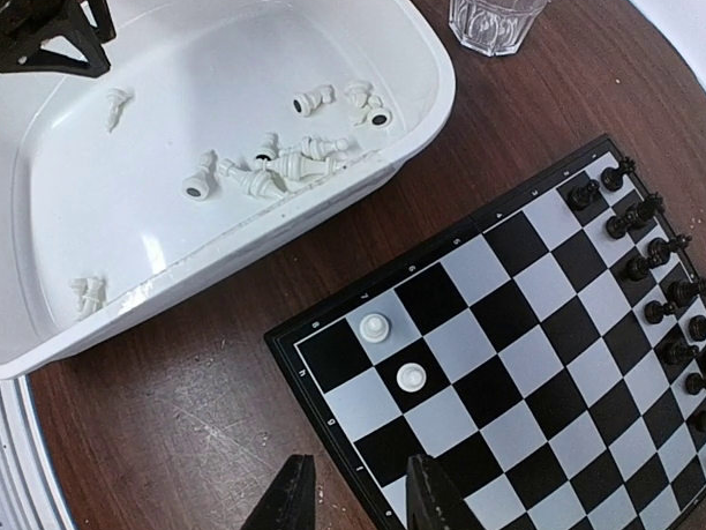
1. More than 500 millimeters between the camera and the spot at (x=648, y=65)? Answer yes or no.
No.
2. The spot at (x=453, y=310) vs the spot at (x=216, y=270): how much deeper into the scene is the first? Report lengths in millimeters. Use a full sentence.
In this image, the spot at (x=453, y=310) is behind the spot at (x=216, y=270) by roughly 32 millimeters.
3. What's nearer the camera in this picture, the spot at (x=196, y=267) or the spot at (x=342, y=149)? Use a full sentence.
Measured from the camera, the closer of the spot at (x=196, y=267) and the spot at (x=342, y=149) is the spot at (x=196, y=267).
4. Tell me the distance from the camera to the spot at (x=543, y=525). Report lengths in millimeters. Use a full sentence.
The spot at (x=543, y=525) appears at a camera distance of 180 millimeters.
